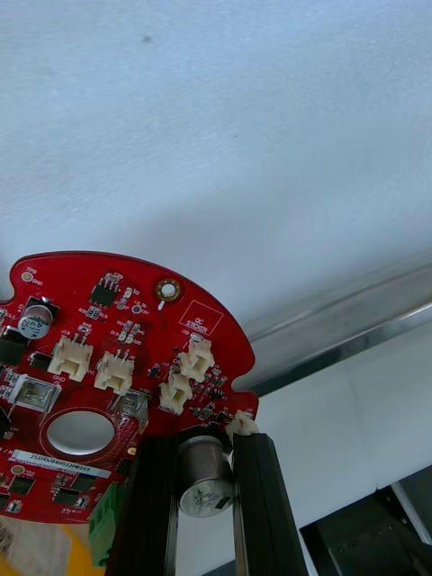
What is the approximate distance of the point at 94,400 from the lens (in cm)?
9.4

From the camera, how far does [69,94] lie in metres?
0.143

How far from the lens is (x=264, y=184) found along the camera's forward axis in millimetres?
172

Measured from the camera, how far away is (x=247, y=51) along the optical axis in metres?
0.150

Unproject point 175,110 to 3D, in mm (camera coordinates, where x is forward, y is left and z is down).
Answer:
(153, 14, -74)

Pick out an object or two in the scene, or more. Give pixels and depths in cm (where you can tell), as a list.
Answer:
- silver cylinder [204,473]
- round red circuit board [116,351]: 9.1 cm

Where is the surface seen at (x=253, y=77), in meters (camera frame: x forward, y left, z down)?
(0.154, -0.020, -0.089)

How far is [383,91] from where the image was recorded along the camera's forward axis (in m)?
0.167

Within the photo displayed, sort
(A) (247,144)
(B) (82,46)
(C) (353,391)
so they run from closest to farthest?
(B) (82,46) < (A) (247,144) < (C) (353,391)

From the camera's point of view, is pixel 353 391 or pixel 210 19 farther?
pixel 353 391

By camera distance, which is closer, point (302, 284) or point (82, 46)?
point (82, 46)

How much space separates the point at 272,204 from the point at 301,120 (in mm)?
41

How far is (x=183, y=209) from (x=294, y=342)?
3.71 inches

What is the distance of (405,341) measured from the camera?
9.21 inches

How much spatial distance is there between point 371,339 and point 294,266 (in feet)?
0.183

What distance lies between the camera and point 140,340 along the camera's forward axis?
92 millimetres

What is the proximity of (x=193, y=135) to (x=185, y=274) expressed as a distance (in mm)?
67

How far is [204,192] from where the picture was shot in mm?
168
